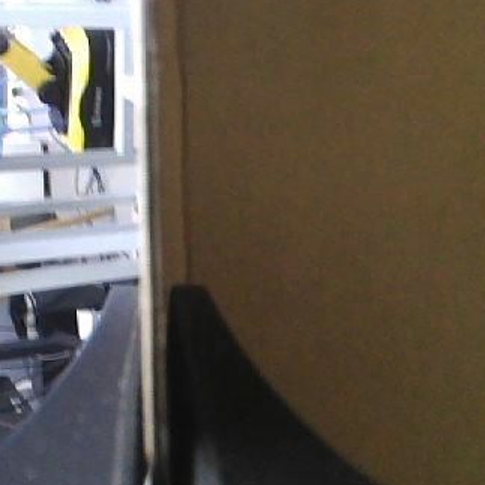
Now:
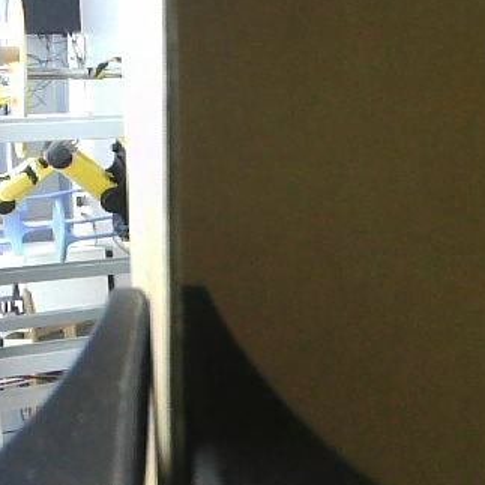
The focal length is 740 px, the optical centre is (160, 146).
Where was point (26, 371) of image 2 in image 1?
out of view
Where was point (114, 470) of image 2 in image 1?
on the gripper
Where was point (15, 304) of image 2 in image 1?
out of view
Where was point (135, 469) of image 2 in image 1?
on the gripper
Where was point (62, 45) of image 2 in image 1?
out of view
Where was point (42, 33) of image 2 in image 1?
out of view
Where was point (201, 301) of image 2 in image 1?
on the gripper
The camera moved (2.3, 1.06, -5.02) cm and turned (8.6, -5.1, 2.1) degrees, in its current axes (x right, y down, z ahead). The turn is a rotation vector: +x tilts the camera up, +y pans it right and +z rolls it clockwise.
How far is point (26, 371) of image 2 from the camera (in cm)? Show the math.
Same point in image 1: out of view, so can't triangulate
Depth ≈ 170.7 cm
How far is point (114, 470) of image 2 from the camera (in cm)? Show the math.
Same point in image 1: it moves with the camera, so can't triangulate
Depth ≈ 6.9 cm
